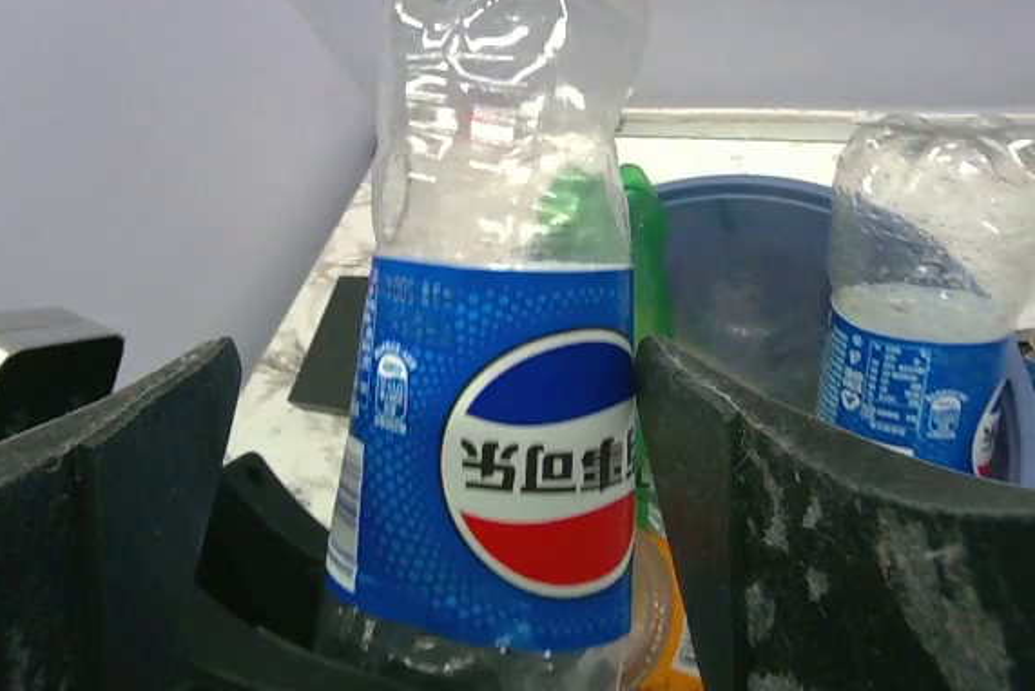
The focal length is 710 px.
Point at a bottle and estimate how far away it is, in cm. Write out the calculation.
Location: (484, 523)
Opposite edges: (368, 294), (630, 324)
Span in pixels = sqrt((630 - 368)^2 + (324 - 294)^2) = 264 px
Physical span ≈ 5.4 cm
Distance = focal length * physical span / span in pixels = 710 * 5.4 / 264 = 14.5 cm
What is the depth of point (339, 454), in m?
0.73
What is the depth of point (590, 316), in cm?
13.7
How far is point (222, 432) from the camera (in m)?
0.14
